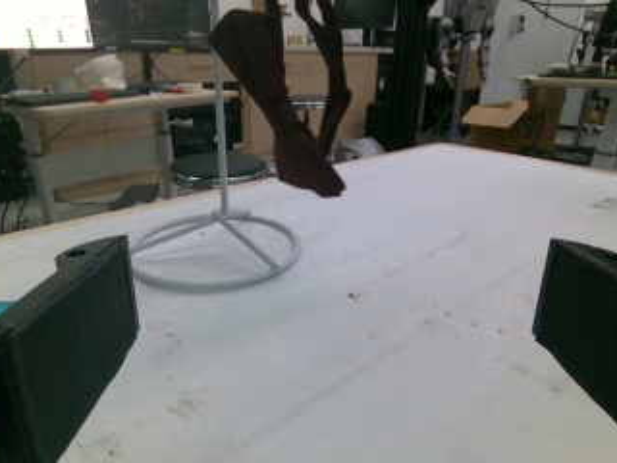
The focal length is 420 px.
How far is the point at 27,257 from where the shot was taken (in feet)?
1.040

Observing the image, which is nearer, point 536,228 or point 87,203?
point 536,228

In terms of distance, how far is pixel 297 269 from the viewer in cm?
30.8

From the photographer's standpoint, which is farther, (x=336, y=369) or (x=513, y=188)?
(x=513, y=188)

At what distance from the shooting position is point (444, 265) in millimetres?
319

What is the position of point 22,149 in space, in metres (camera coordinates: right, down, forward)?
(-1.662, -0.476, 2.352)

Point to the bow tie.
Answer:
(282,107)

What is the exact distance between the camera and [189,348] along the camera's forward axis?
223mm

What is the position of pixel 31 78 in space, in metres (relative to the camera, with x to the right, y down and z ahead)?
(-1.434, -0.795, 2.100)

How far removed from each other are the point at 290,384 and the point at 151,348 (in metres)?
0.080

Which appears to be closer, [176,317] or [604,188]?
[176,317]

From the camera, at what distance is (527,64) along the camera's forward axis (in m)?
3.894

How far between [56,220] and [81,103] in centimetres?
58.3

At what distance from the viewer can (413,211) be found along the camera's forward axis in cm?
42.4

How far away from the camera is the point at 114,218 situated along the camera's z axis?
1.290 feet

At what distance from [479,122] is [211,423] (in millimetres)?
2300

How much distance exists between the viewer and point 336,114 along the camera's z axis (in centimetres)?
26.7

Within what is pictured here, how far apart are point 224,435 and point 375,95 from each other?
3520 millimetres
